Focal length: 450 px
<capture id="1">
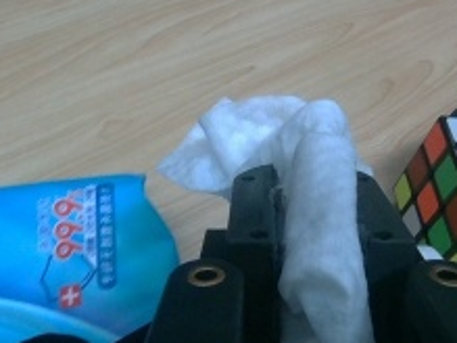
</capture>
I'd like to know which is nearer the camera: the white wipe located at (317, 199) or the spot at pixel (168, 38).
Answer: the white wipe located at (317, 199)
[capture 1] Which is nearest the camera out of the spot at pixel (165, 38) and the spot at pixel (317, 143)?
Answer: the spot at pixel (317, 143)
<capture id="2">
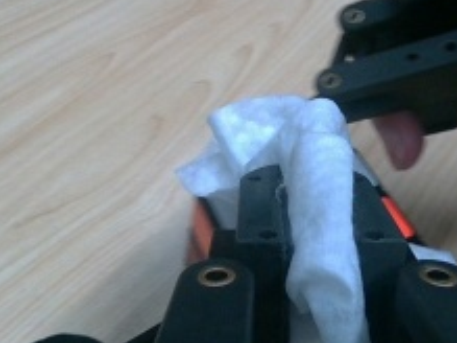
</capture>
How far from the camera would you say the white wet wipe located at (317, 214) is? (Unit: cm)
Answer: 7.3 cm
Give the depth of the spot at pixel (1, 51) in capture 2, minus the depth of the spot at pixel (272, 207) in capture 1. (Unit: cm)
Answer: 21.5 cm
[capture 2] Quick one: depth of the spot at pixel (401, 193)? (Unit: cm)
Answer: 24.2 cm
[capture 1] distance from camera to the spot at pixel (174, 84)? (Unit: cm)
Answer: 29.3 cm
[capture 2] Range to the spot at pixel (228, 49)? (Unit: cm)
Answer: 31.5 cm
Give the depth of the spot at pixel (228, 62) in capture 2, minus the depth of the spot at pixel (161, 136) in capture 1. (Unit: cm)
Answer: 4.2 cm
